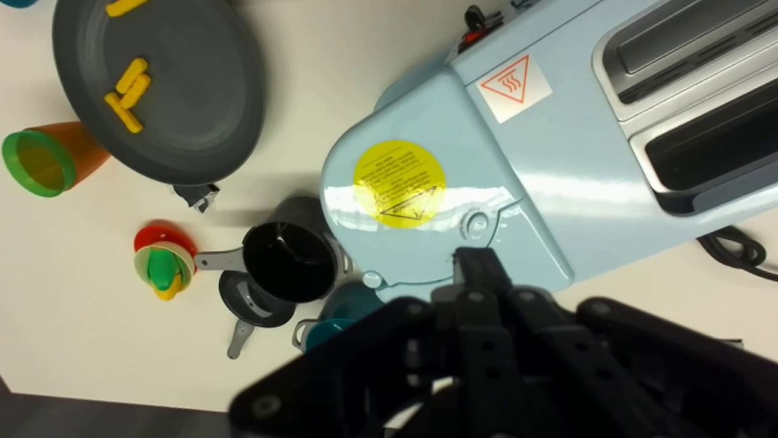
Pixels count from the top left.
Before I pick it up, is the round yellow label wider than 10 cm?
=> No
